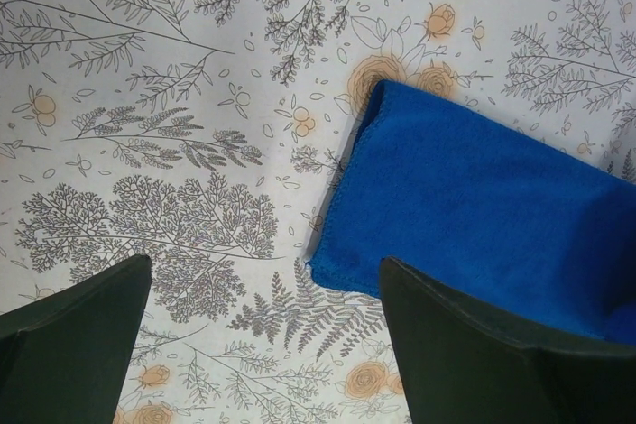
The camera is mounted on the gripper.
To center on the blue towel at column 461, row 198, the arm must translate right.
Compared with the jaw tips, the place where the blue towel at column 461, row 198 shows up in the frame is higher.
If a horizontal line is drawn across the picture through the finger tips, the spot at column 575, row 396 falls below it.
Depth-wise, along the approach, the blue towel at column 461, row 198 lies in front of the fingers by 10.7 centimetres.
